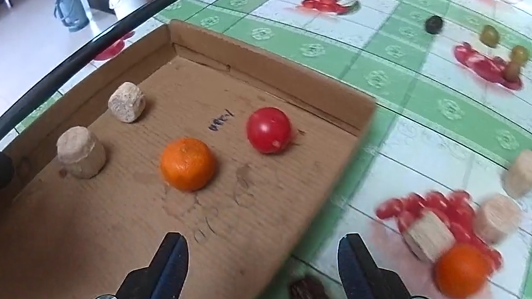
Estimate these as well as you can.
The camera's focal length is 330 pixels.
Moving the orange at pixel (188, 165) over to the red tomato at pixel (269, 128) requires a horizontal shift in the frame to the right.
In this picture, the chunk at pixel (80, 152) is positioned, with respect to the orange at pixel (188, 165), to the left.
